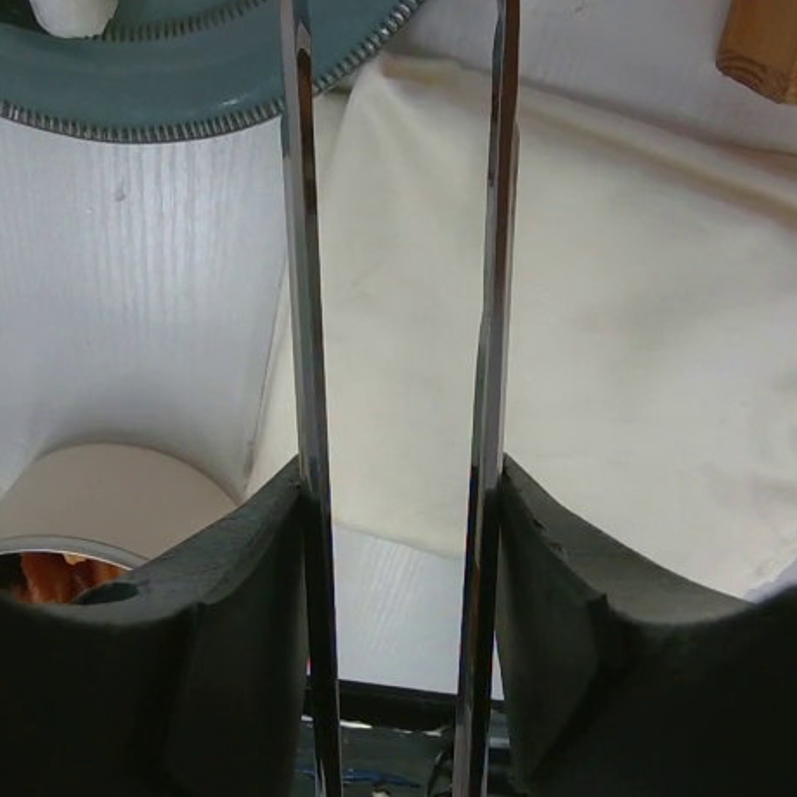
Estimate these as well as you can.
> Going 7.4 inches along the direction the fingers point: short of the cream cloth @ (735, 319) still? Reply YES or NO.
NO
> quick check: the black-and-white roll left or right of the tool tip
left
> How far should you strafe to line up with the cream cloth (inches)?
right 4.4
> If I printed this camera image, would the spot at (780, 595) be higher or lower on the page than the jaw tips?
lower
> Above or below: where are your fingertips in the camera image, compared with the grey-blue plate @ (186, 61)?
below
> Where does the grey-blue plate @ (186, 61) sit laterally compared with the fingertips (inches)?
left 2.4
